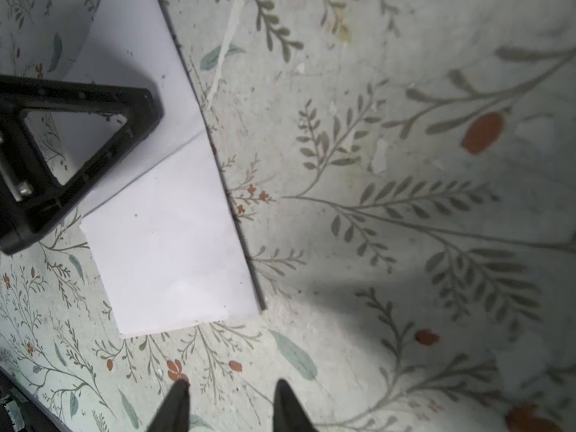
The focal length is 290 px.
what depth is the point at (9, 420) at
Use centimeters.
28.2
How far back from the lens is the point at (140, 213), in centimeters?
16.1
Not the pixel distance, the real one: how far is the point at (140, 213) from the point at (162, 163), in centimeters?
3.5
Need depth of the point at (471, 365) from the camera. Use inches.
4.0
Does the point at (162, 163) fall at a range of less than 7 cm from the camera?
no
